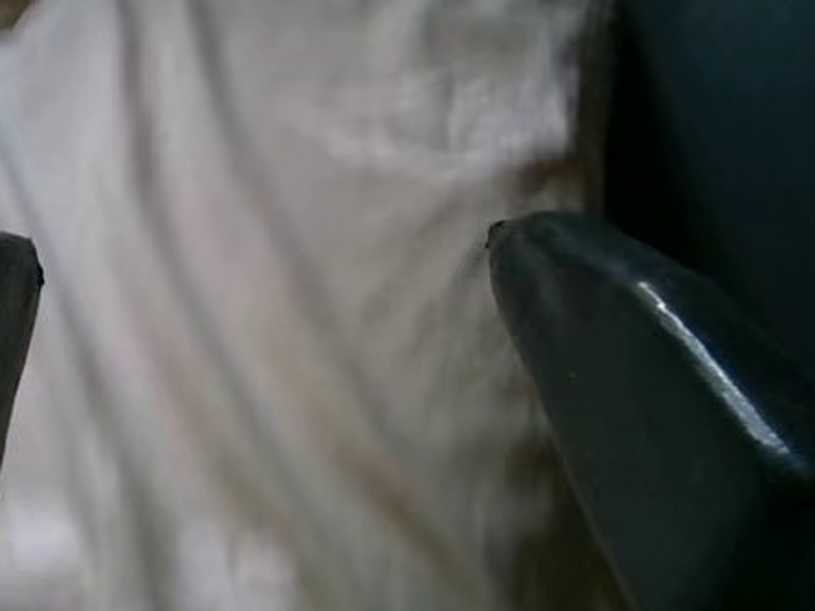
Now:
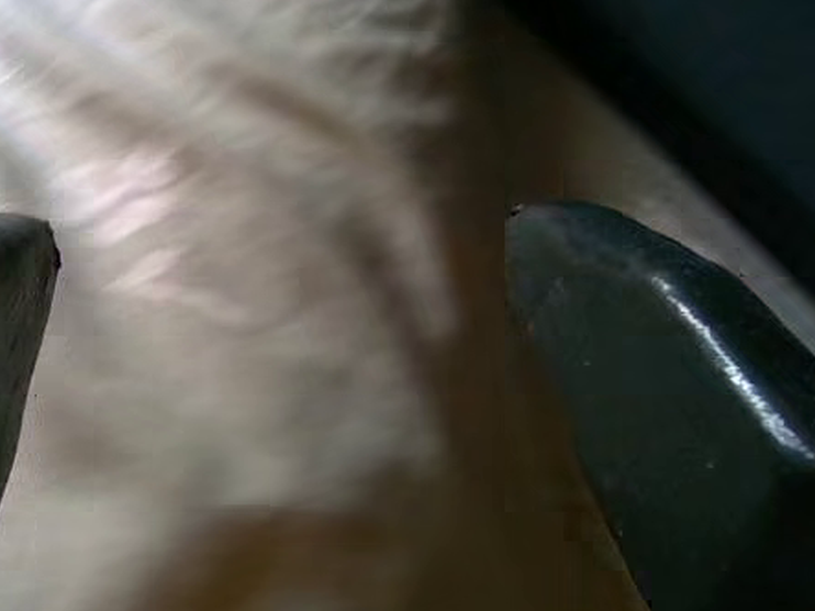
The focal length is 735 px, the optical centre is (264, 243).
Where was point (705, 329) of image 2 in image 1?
on the gripper
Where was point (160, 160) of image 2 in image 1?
[281, 550]
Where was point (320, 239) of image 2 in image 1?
out of view
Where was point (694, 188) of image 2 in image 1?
hidden
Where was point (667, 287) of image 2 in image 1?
on the gripper
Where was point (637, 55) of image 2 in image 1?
hidden
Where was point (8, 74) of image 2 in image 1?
[152, 383]
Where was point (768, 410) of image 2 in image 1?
on the gripper
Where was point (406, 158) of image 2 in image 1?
[510, 583]
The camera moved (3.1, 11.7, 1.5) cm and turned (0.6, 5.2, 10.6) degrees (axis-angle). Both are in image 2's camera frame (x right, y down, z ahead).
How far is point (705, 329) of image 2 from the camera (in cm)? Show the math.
Same point in image 1: it moves with the camera, so can't triangulate
Estimated depth ≈ 6.6 cm
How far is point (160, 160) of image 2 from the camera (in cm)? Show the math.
Same point in image 1: (281, 550)
Lens distortion: small
Corrected for the turn = (281, 550) rotated by (-0.6, -5.2, -10.6) degrees = (272, 556)
Shift in y = 556 - 160 = 396 px
Pixels from centre = 556 - 243 = 313 px
Depth = (focal length × move down - pixels from centre × move ahead) / shift = (735 × 11.7 - 313 × 1.5) / 396 = (8599.5 - 469.5) / 396 = 8130 / 396 = 20.5 cm
